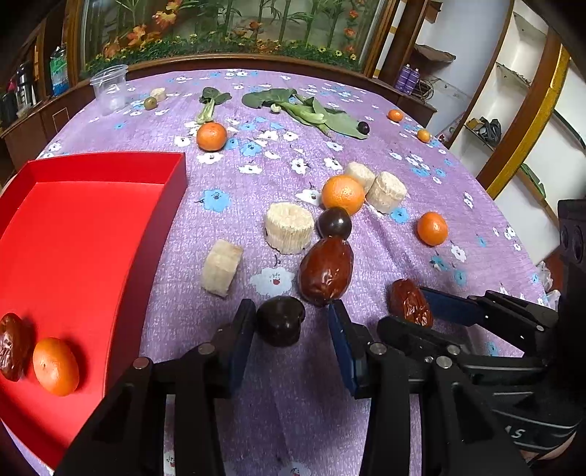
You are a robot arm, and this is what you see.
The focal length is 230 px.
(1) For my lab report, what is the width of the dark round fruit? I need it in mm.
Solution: It's about 25 mm across.
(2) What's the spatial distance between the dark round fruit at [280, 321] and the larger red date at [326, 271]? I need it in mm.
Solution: I get 38 mm.
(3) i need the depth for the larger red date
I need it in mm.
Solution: Looks like 125 mm.
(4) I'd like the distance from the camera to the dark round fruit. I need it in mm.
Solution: It's 107 mm away.
